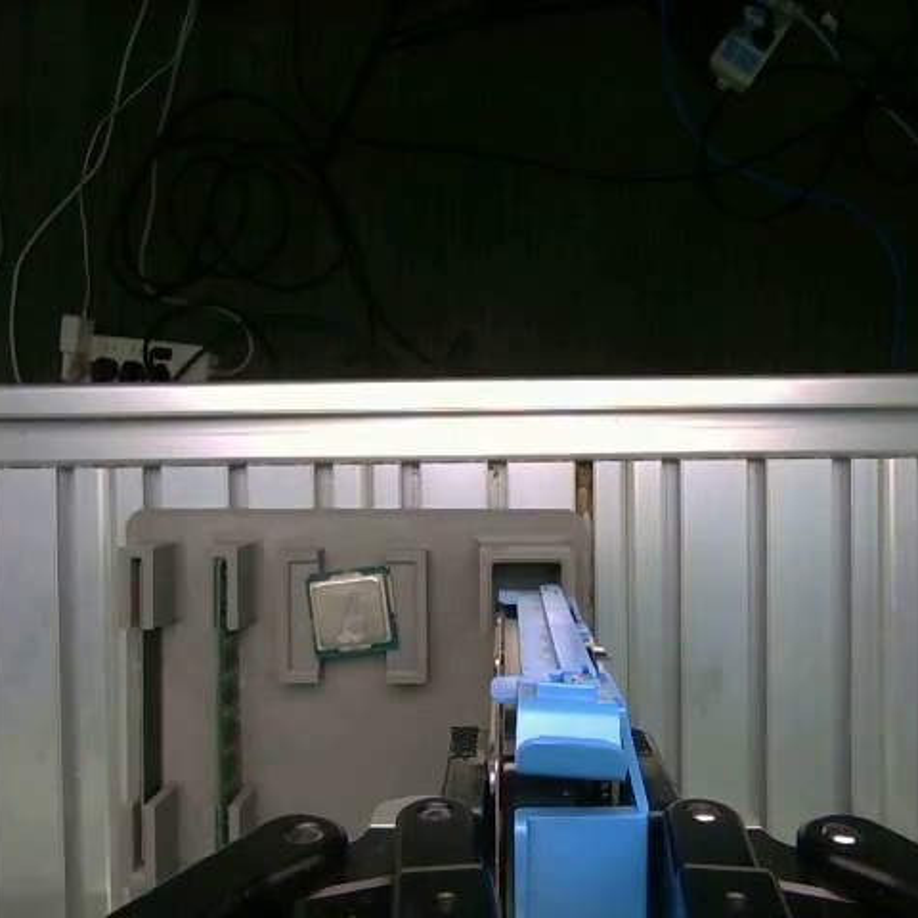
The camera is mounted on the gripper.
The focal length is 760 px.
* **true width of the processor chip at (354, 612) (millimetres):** 36
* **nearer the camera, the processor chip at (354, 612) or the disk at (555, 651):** disk
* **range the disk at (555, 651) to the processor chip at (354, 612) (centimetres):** 17.1
